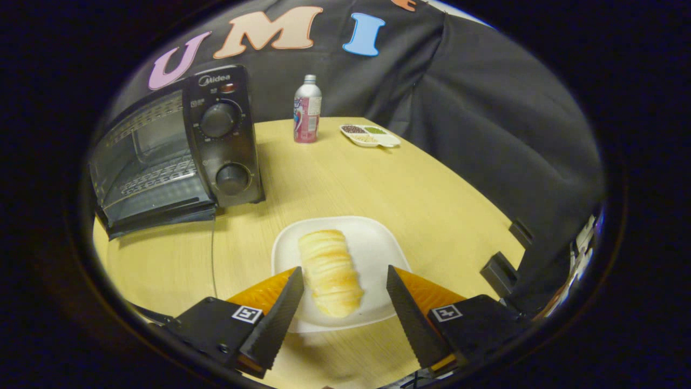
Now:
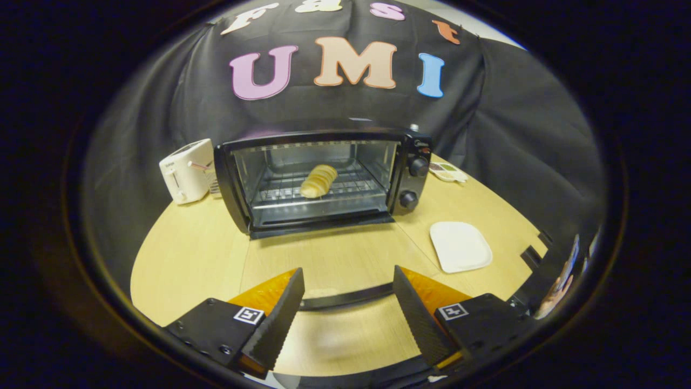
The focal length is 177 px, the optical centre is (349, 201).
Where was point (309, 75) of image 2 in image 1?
[212, 52]
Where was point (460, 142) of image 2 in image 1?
[403, 108]
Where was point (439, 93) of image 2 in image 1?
[373, 51]
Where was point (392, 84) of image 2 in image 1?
[308, 43]
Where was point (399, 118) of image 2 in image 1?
hidden
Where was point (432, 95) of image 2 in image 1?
[362, 53]
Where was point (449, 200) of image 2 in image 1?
[352, 174]
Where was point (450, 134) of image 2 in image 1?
[387, 97]
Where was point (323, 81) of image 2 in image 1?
[223, 54]
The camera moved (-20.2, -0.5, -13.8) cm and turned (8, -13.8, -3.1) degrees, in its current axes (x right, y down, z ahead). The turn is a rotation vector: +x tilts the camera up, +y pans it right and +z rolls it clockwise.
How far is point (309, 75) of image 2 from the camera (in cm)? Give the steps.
Same point in image 1: (212, 52)
Lens distortion: too large to triangulate
Estimated depth ≈ 50.7 cm
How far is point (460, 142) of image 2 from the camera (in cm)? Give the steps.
Same point in image 1: (403, 108)
Lens distortion: too large to triangulate
Estimated depth ≈ 84.7 cm
